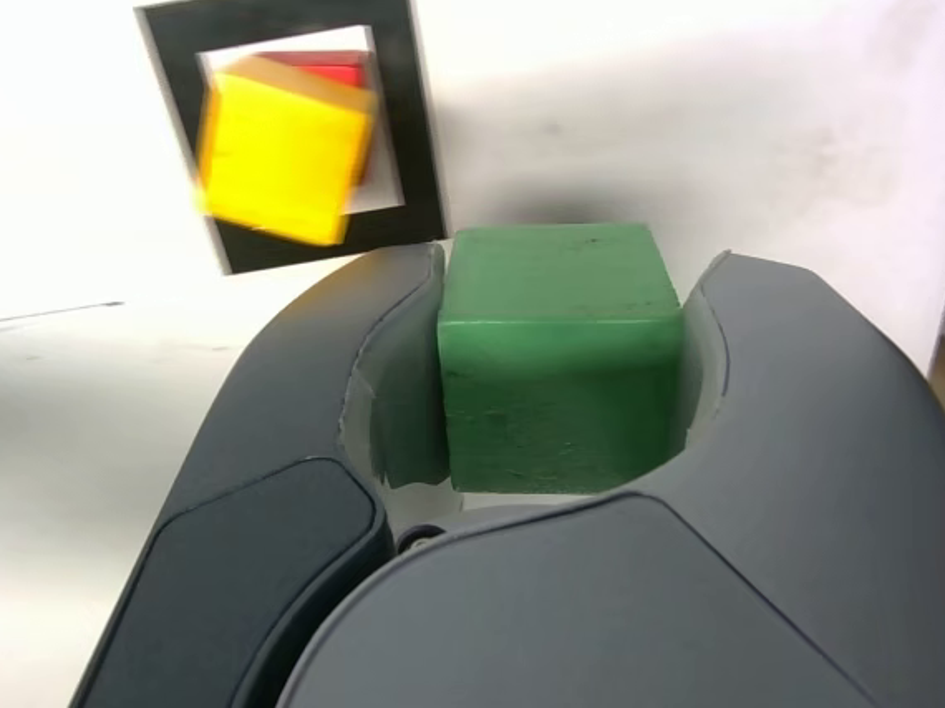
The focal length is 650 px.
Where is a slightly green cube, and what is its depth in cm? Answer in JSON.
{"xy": [559, 330], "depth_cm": 10.1}
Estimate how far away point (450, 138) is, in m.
0.255
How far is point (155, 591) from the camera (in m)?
0.063
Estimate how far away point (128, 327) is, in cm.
28.7
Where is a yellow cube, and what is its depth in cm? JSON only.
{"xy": [287, 128], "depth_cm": 17.2}
